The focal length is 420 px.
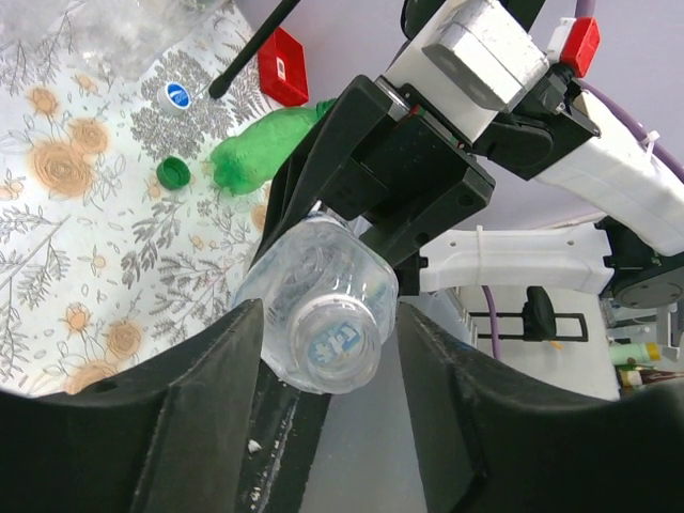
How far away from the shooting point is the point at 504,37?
161 millimetres

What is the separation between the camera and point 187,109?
1.461 ft

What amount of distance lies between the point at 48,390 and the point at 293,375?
21.5 centimetres

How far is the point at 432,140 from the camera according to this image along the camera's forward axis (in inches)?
8.42

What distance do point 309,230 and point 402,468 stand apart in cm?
55.9

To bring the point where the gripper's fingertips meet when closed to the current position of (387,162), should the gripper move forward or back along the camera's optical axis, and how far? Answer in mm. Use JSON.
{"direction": "forward", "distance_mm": 86}

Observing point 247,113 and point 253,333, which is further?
point 247,113

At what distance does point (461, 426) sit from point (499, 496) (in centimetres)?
1.4

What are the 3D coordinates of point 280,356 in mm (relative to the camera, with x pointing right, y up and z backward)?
(-20, -37, -160)

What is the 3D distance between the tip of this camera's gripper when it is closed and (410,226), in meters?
0.100

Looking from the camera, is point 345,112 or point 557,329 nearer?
point 345,112

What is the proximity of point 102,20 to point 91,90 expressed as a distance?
0.078 meters

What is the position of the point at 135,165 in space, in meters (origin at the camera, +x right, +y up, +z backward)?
(-0.180, 0.086, -0.378)

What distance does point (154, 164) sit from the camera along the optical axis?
395 mm

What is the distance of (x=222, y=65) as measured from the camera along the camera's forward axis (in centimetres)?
50.9

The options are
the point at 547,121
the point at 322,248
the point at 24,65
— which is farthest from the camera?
the point at 24,65

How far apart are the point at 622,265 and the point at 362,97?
0.357m

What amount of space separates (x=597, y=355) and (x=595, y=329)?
0.153m

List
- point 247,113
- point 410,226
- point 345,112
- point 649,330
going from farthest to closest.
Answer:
point 649,330 > point 247,113 > point 410,226 > point 345,112

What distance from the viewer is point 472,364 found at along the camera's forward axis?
89 millimetres

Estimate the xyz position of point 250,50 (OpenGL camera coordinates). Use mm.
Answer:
(-88, 223, -444)

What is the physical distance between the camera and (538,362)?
100.37 inches

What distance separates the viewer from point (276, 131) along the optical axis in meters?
0.392

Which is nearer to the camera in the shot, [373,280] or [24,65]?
[373,280]

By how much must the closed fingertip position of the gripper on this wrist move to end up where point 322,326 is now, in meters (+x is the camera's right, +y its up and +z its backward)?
(-0.002, -0.004, 0.009)

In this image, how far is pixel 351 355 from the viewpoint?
0.473 feet

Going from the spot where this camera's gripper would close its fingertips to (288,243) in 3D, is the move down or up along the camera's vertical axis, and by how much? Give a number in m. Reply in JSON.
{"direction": "up", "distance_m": 0.025}
